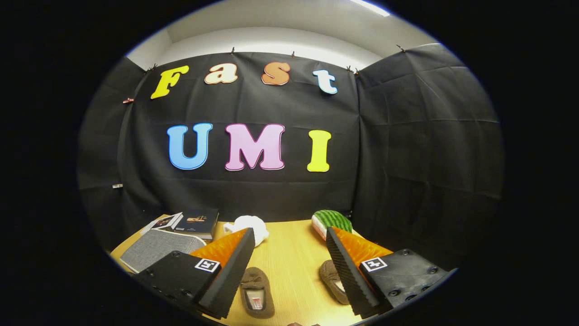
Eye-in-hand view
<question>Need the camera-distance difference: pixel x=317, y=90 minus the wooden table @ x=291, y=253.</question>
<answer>About 445 mm.</answer>
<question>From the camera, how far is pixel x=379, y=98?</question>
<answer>About 835 mm.</answer>
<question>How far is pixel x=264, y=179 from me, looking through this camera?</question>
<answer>About 898 mm.</answer>
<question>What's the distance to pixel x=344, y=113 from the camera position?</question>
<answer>About 1011 mm.</answer>
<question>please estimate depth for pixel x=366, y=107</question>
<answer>About 962 mm.</answer>
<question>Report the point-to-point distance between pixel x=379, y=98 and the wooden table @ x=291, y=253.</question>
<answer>About 1209 mm.</answer>
